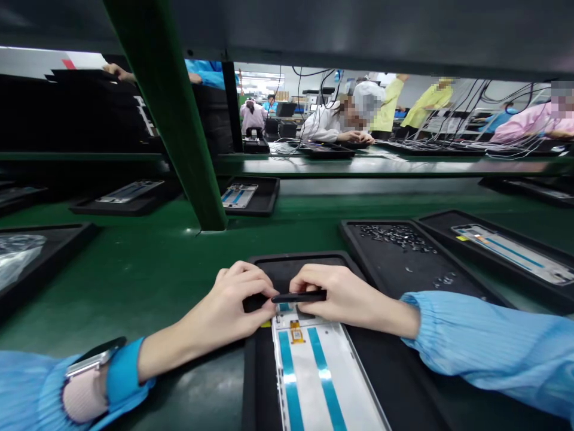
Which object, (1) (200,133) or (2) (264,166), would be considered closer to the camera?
(1) (200,133)

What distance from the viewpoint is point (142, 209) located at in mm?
422

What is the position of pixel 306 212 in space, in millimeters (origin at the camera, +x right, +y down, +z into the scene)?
(47, -9, 446)

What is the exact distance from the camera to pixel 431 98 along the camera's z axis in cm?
331.1

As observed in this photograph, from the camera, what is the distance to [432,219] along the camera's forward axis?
419 millimetres

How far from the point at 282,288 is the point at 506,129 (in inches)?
97.33

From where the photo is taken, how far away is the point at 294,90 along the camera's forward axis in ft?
16.127

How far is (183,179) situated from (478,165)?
161.7 centimetres

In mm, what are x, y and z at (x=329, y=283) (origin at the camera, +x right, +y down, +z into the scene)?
(43, 90, 191)

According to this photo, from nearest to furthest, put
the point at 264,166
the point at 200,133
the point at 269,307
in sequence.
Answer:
1. the point at 269,307
2. the point at 200,133
3. the point at 264,166

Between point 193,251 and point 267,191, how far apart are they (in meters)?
0.294

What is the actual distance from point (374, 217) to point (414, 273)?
0.173 meters

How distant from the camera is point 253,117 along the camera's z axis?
342.5 cm

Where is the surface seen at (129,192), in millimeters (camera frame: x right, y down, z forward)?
(-427, -82, 495)

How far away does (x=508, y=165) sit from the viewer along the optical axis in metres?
1.203

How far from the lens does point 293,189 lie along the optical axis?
610 millimetres

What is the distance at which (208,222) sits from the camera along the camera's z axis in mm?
340

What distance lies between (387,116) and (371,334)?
3.811 m

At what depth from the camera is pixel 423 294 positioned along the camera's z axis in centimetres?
20.0

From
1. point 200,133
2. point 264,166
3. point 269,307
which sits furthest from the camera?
point 264,166

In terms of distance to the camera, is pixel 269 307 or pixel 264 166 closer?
pixel 269 307

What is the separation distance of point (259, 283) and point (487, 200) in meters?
0.729
